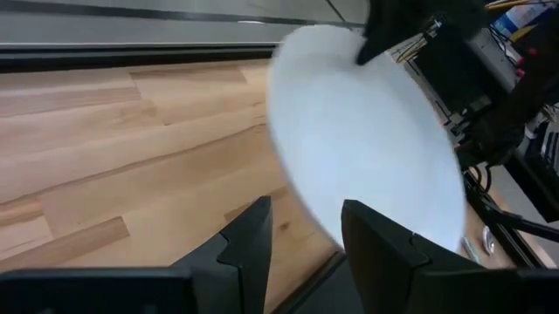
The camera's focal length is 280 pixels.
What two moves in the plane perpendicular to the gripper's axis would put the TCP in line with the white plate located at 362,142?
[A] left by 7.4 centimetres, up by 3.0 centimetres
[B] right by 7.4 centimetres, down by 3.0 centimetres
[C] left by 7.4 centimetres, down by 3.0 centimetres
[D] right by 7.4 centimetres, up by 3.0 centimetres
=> [B]
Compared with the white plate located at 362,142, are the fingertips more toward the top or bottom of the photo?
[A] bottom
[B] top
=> [A]
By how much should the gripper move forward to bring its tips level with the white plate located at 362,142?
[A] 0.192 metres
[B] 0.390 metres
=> [A]
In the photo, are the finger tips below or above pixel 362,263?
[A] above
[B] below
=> [A]
